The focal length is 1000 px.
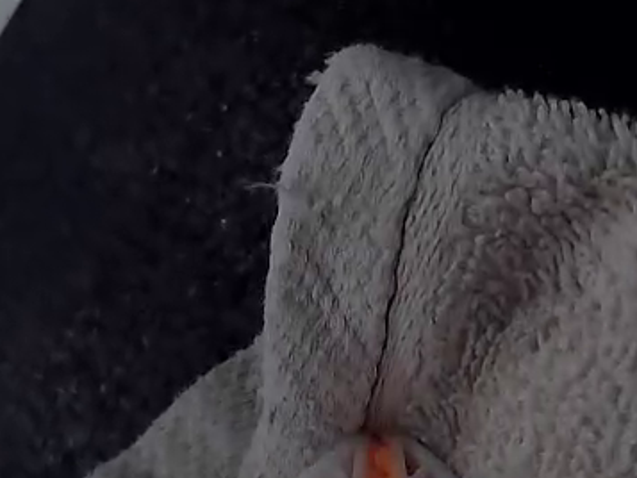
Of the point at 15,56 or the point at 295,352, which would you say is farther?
the point at 15,56

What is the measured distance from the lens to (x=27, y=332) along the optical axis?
0.798ft

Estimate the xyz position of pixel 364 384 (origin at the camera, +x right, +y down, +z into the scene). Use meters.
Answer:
(0.006, 0.019, 0.128)

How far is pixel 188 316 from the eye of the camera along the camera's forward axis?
192 millimetres

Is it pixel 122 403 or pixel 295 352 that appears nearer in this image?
pixel 295 352

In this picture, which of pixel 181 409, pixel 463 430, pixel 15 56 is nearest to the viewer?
pixel 463 430

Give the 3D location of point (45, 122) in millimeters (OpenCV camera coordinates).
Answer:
(-83, -36, 286)

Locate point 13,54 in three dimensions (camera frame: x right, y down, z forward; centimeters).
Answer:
(-11.1, -6.8, 33.6)

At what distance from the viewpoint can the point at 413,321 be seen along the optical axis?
0.404 feet

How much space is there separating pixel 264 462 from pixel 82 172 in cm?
13.8

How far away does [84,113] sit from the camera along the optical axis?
267 mm

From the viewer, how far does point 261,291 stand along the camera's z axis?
17.8cm

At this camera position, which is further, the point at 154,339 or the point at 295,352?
the point at 154,339

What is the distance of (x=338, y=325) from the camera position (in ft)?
0.42

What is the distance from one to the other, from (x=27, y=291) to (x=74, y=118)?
0.05 m

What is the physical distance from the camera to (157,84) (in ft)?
0.79

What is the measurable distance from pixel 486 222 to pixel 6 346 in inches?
6.76

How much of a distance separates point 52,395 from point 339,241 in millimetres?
122

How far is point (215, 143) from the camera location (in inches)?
8.22

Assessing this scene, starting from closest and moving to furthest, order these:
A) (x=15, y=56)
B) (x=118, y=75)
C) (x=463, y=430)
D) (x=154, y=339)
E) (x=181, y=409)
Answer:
(x=463, y=430) → (x=181, y=409) → (x=154, y=339) → (x=118, y=75) → (x=15, y=56)

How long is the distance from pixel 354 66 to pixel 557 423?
0.05m

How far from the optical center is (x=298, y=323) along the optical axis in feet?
0.43
